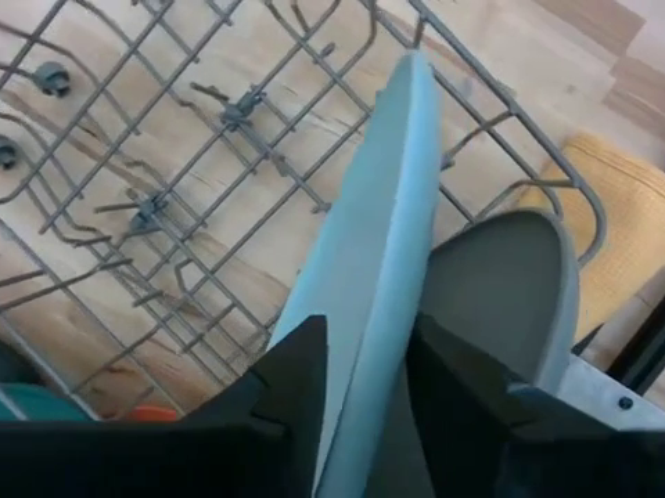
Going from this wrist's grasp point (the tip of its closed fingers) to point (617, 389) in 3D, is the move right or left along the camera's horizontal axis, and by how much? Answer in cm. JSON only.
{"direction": "right", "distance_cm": 17.0}

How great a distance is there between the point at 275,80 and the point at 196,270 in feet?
0.534

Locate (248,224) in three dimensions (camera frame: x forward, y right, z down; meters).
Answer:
(0.355, -0.067, -0.019)

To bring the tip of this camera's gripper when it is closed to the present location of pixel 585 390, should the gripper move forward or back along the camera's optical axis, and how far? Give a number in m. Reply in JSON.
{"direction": "forward", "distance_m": 0.175}

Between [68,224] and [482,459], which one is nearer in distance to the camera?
[482,459]

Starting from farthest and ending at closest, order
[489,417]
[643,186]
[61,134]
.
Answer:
1. [61,134]
2. [643,186]
3. [489,417]

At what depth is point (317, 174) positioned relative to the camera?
344 mm

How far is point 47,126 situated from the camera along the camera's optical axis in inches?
14.15

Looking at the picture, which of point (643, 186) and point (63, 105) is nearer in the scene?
point (643, 186)

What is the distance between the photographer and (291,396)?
65mm

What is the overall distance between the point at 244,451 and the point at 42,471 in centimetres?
1.6

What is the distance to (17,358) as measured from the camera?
374mm

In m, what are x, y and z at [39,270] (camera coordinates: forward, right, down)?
(0.376, -0.252, 0.018)

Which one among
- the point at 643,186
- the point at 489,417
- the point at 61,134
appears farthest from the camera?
the point at 61,134

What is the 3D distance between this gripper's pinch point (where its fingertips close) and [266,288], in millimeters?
258

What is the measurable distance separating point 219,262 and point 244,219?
0.040 m

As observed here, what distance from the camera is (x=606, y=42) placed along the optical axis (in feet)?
1.042

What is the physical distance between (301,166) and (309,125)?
1.25 inches

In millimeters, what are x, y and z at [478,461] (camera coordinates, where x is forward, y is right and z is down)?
(66, 21, 31)

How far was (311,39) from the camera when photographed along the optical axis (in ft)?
1.097

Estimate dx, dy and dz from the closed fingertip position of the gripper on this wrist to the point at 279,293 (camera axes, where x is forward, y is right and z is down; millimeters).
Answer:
(251, -51, 17)

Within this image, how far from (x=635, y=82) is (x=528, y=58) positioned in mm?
76

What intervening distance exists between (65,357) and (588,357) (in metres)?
0.433

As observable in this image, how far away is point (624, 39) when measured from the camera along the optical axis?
0.317m

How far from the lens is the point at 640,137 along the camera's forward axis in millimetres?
322

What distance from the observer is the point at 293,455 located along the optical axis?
5.9cm

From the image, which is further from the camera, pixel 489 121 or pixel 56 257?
pixel 56 257
